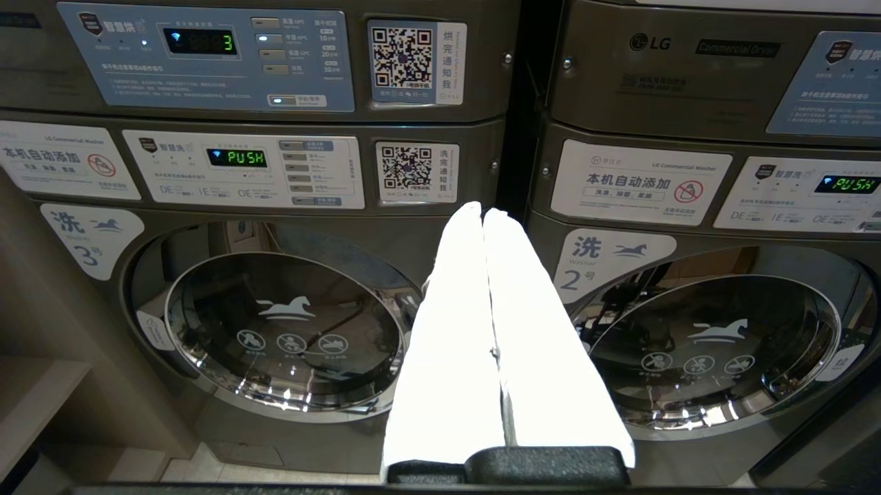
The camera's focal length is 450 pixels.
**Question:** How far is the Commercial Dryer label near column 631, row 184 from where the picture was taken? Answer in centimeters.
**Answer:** 55.5 centimeters

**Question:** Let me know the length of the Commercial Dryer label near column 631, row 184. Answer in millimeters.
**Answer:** 194 millimeters

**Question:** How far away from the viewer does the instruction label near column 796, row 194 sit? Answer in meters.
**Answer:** 0.544 meters

